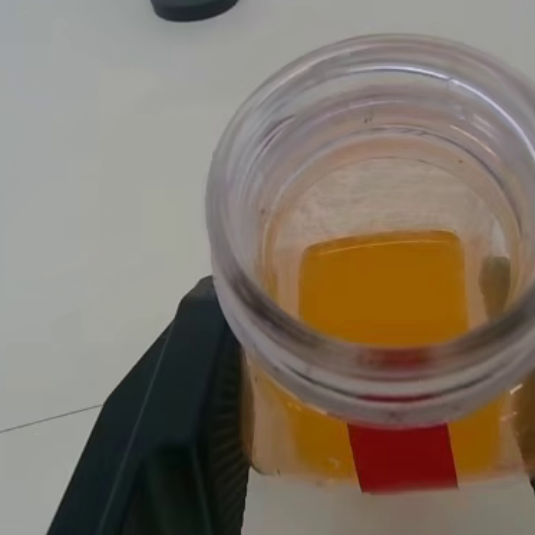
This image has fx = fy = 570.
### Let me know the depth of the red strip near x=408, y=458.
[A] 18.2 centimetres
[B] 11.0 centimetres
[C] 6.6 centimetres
[C]

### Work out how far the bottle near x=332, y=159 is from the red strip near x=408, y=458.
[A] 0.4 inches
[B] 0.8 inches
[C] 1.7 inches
[C]

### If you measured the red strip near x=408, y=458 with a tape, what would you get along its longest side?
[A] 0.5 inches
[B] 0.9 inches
[A]

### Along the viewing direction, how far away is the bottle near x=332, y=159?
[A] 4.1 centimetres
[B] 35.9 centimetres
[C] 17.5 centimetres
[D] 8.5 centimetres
[D]

